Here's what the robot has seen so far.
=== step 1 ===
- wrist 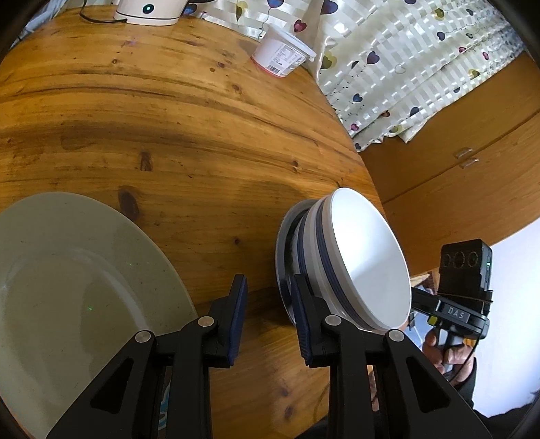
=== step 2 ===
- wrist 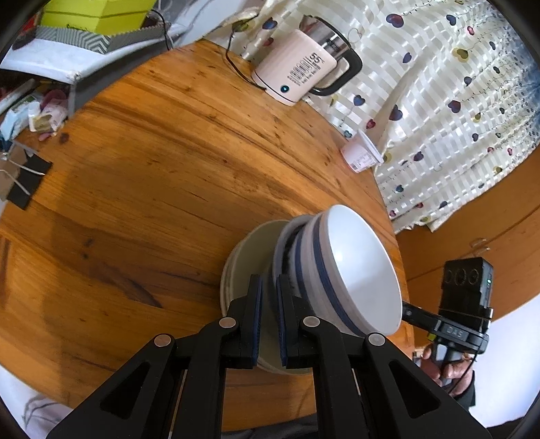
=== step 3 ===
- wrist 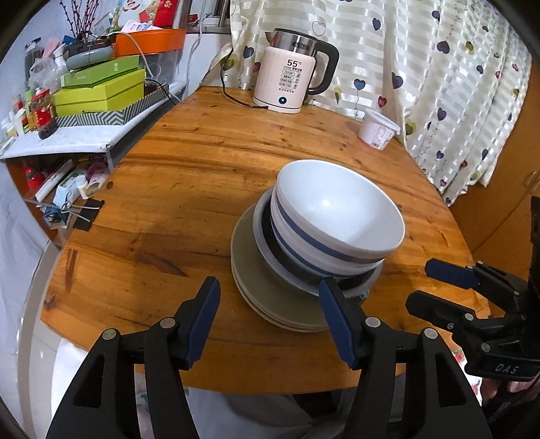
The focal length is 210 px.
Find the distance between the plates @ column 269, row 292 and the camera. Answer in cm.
It's about 16.6 cm away.
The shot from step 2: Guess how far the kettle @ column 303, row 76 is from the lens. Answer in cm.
40.8 cm or so.
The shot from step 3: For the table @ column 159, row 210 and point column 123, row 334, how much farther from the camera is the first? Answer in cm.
Around 9.8 cm, I think.
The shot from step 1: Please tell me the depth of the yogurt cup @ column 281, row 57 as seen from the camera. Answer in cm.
Looks like 31.5 cm.
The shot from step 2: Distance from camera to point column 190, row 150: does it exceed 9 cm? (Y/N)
Y
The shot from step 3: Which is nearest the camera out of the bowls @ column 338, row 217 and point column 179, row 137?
The bowls @ column 338, row 217 is nearer.
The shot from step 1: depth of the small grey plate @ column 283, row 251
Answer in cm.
Roughly 13.5 cm.
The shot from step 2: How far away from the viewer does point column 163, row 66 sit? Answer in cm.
25.3 cm.
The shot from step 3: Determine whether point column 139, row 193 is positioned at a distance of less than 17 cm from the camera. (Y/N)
N
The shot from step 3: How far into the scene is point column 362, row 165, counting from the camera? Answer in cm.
Its depth is about 42.9 cm.
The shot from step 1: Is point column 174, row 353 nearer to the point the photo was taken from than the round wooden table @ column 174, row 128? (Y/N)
Y
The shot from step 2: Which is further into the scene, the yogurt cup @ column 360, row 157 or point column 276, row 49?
The yogurt cup @ column 360, row 157 sits farther back.
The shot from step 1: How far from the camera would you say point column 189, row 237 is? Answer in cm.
About 14.0 cm from the camera.
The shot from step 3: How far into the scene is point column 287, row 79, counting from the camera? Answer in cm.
45.4 cm.
